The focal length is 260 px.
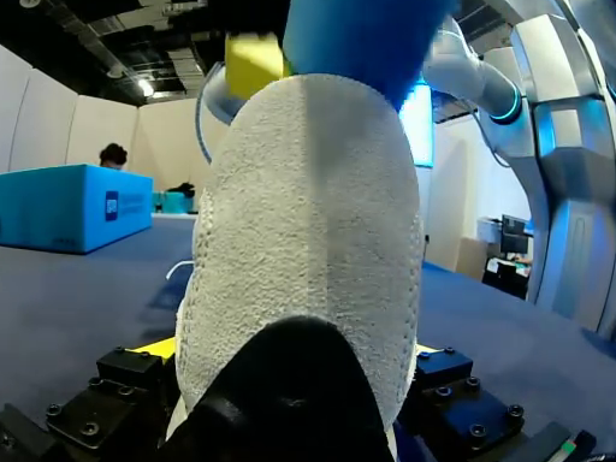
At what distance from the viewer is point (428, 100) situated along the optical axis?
1.471 metres

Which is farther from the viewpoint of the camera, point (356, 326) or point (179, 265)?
point (179, 265)

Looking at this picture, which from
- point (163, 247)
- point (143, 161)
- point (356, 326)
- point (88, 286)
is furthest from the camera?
point (143, 161)

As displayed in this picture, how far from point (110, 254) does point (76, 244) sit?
0.207ft

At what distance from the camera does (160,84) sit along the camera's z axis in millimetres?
3761

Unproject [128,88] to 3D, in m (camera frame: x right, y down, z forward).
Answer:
(-3.324, -2.788, 3.368)

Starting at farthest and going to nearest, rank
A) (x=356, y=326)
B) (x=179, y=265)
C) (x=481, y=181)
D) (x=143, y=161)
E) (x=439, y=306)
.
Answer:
(x=481, y=181) → (x=143, y=161) → (x=179, y=265) → (x=439, y=306) → (x=356, y=326)

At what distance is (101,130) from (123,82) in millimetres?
2669

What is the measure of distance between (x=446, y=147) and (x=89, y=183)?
3.215 metres

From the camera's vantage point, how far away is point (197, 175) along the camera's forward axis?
2244mm

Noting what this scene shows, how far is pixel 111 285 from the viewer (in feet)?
0.664

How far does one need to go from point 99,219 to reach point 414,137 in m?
1.744

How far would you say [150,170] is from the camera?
7.285ft

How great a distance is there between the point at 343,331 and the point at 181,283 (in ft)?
0.810

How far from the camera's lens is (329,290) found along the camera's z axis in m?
0.056

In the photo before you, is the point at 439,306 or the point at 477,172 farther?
the point at 477,172

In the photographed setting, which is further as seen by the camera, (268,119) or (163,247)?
(163,247)

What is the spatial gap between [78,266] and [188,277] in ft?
0.532

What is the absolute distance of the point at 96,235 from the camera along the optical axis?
1.029ft

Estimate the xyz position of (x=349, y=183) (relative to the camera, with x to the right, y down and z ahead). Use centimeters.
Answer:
(1.0, -1.2, 6.1)

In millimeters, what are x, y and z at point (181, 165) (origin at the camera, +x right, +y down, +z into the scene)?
(-1236, -661, 2229)

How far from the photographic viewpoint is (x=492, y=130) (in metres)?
0.510

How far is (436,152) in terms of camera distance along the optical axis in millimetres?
2575
